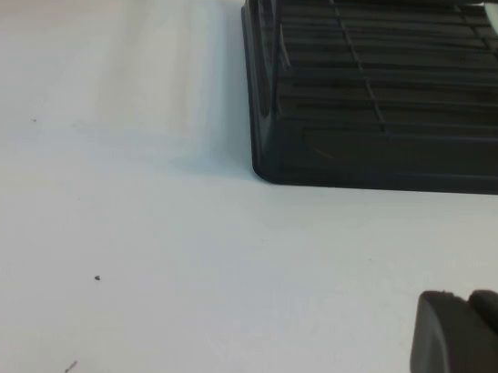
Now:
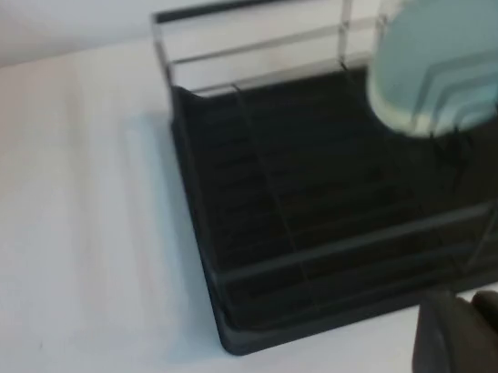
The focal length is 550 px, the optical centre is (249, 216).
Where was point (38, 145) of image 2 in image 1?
[104, 1]
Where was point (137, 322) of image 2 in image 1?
[159, 136]
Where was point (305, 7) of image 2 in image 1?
out of view
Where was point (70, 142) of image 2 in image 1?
[137, 5]
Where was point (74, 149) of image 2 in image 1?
[139, 9]
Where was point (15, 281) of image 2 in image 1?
[35, 80]
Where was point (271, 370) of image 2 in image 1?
[308, 205]
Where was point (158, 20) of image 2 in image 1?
out of view
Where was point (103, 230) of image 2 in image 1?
[147, 64]
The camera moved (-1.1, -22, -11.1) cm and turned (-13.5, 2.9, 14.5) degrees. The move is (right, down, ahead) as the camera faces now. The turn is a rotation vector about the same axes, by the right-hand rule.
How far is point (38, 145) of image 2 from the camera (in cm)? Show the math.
Match in image 1: (104, 1)
Lens distortion: small
Without the rotation = (104, 1) rotated by (13.5, -2.9, -14.5) degrees = (-21, -115)
Shift in y = -115 - 145 = -260 px
Pixels from centre = -115 - 216 = -331 px
Depth = (focal length * move down - pixels from centre * move ahead) / shift = (550 * (-22) - (-331) * (-11.1)) / (-260) = (-12100 - 3674.1) / (-260) = -15774.1 / (-260) = 60.7 cm
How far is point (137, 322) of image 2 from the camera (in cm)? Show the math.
Match in image 1: (159, 136)
Lens distortion: small
Without the rotation = (159, 136) rotated by (13.5, -2.9, -14.5) degrees = (88, 28)
Shift in y = 28 - 322 = -294 px
Pixels from centre = 28 - 216 = -188 px
Depth = (focal length * move down - pixels from centre * move ahead) / shift = (550 * (-22) - (-188) * (-11.1)) / (-294) = (-12100 - 2086.8) / (-294) = -14186.8 / (-294) = 48.3 cm
